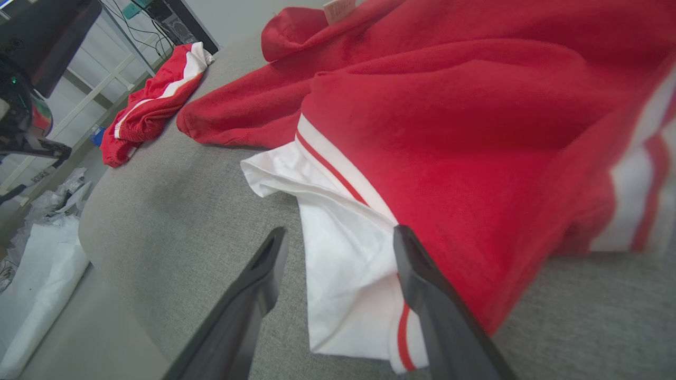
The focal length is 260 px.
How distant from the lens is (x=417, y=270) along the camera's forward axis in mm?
79

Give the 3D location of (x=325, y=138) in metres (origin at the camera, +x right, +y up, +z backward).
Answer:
(-0.007, 0.042, -0.150)

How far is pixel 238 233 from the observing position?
0.604 feet

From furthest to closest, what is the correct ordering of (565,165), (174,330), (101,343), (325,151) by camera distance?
(101,343) → (174,330) → (325,151) → (565,165)

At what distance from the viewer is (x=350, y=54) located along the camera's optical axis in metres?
0.188

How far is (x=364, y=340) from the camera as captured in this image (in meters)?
0.114

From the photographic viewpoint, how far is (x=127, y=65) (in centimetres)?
203.3

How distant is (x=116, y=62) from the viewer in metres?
1.974

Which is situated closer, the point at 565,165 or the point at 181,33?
the point at 565,165

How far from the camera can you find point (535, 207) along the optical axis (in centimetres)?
9.9

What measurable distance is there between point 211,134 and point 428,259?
0.781ft

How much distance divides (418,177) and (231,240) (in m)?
0.133

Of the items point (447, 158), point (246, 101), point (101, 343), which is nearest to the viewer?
point (447, 158)

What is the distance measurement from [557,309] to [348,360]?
84mm

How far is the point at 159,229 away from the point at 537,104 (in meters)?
0.290

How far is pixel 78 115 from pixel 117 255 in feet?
8.216

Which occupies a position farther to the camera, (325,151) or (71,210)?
(71,210)

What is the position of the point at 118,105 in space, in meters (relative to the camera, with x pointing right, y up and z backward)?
(-1.685, 0.811, -1.956)

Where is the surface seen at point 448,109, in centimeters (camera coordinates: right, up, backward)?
(4.8, 4.3, -11.1)

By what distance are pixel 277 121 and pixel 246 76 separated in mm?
56

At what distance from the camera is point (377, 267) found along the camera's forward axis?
0.374ft

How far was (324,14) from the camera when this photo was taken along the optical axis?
18.6 cm
